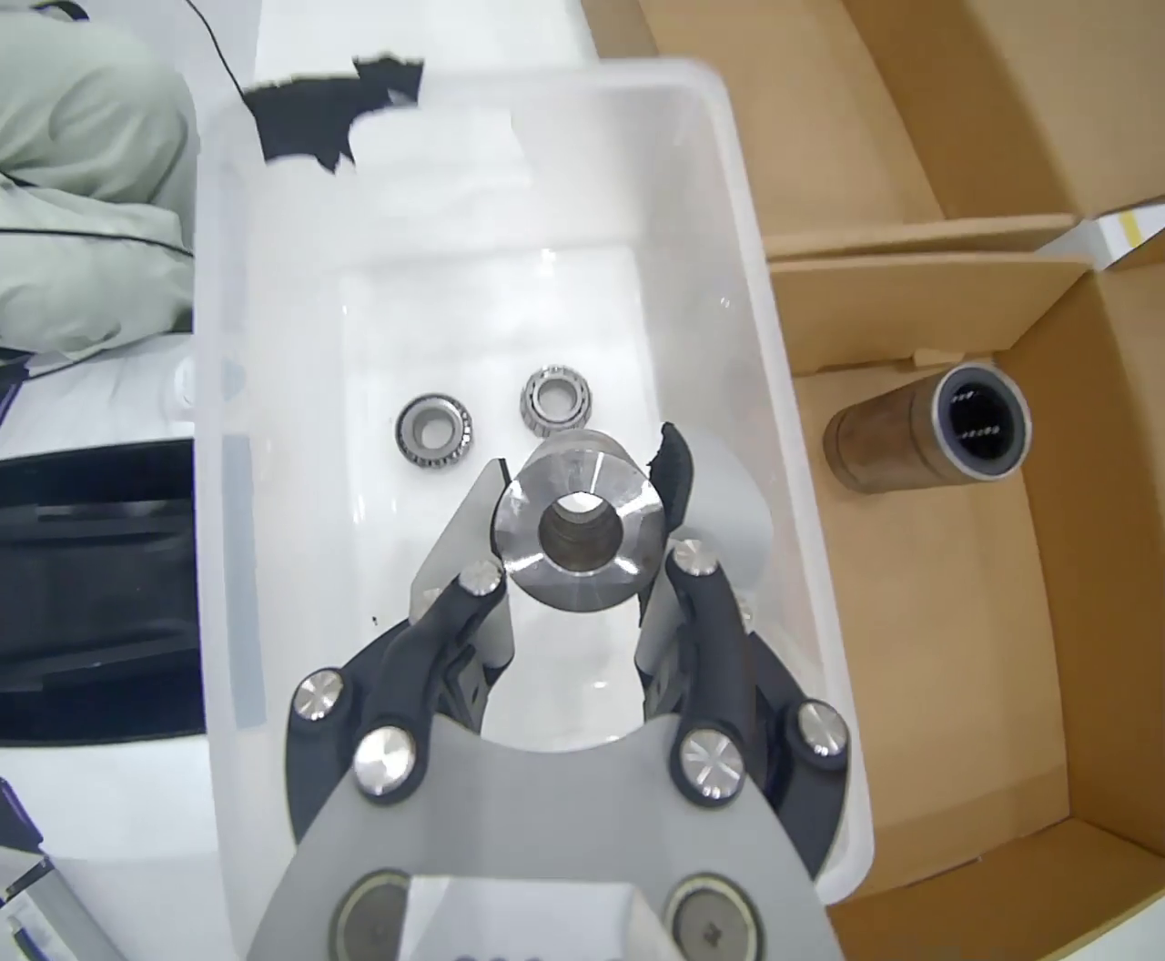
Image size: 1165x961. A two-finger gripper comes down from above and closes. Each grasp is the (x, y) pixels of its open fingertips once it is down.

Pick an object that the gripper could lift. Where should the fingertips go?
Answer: [[901, 363], [947, 510]]

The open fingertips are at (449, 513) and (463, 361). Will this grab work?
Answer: Yes

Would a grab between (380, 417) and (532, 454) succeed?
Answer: No

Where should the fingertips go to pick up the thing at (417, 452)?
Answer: [[438, 485], [441, 386]]

